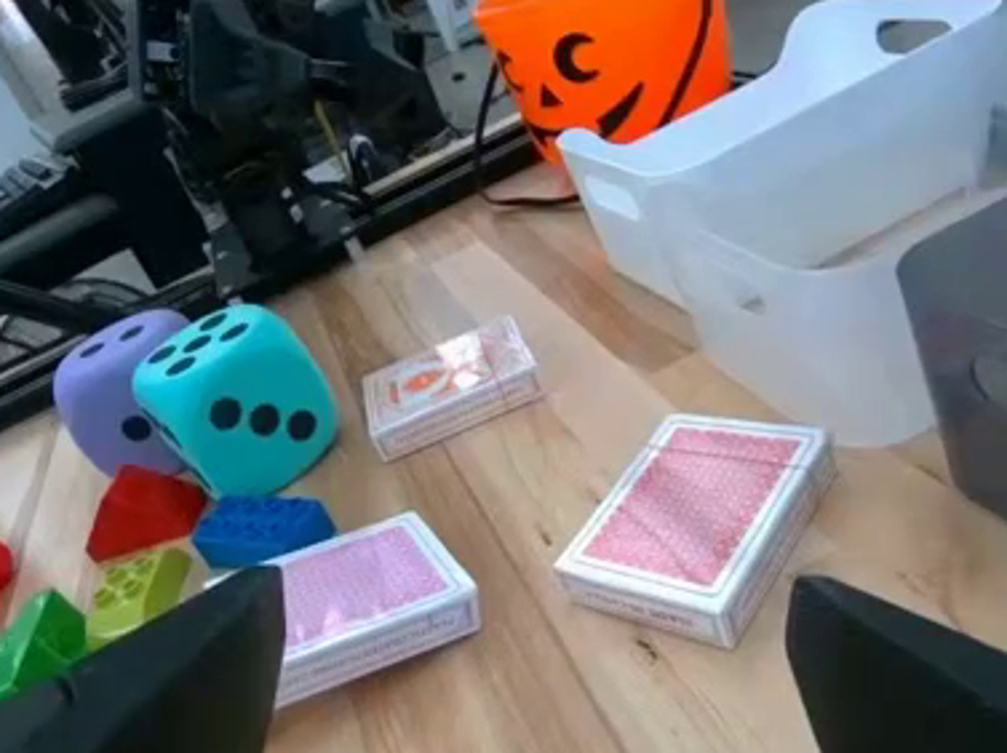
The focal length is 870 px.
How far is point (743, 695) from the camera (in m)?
0.26
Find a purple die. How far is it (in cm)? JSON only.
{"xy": [116, 436], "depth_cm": 51.1}
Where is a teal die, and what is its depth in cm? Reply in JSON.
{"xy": [233, 396], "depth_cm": 43.5}
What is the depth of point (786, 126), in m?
0.39
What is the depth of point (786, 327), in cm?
30.9
